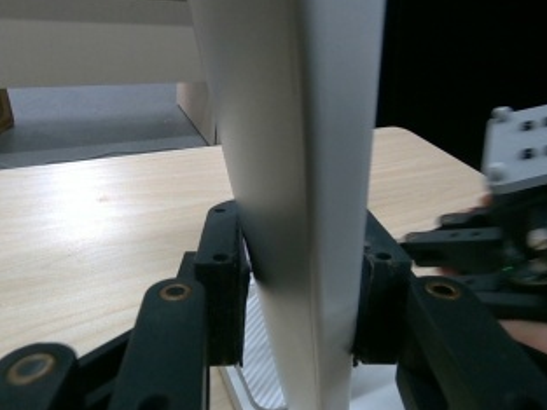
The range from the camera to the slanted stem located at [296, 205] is 5.9 centimetres.
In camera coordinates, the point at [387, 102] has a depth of 147.9 centimetres.
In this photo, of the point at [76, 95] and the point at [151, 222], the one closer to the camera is the point at [151, 222].
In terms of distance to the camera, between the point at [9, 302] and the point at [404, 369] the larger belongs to the point at [9, 302].
